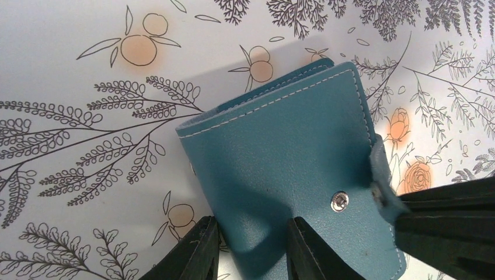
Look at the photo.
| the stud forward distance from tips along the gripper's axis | 1 centimetre |
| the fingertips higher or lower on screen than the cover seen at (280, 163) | lower |
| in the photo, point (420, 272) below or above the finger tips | below |
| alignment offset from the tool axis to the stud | right: 3 centimetres, up: 1 centimetre |
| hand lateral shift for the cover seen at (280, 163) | right: 1 centimetre |
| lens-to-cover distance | 9 centimetres |
